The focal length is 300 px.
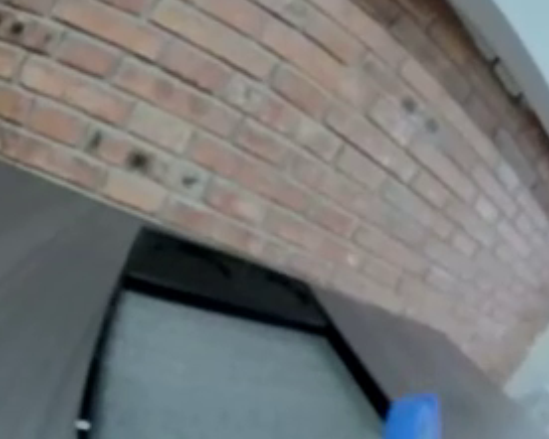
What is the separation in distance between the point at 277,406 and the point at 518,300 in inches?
39.31

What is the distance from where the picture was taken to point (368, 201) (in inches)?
24.25

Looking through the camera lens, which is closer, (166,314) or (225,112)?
(166,314)

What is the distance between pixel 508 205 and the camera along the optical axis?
2.153 ft

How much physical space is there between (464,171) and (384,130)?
0.743 ft

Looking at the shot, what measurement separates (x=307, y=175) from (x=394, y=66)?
27.0 cm

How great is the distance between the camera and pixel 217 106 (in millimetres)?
549

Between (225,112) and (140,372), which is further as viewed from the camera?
(225,112)

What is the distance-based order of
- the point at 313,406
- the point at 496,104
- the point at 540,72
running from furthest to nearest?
the point at 496,104 → the point at 540,72 → the point at 313,406

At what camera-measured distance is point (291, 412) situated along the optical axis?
0.17 metres

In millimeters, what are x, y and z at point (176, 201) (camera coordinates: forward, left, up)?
(574, 170, 34)

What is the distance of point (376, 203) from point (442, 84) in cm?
29.1

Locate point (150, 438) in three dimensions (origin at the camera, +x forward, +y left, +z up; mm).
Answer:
(124, 67, -92)

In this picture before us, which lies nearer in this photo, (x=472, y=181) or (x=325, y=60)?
(x=325, y=60)

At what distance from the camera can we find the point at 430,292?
27.21 inches

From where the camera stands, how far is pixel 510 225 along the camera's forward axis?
0.67 m

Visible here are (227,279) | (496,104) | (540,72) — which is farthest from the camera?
(496,104)

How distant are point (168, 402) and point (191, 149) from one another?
0.47 m

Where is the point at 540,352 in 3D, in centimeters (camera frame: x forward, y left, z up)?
(80.2, -105.2, -50.5)

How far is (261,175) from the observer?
1.911 feet

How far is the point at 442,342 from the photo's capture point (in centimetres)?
63.4

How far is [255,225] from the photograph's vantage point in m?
0.60

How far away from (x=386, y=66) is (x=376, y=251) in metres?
0.38
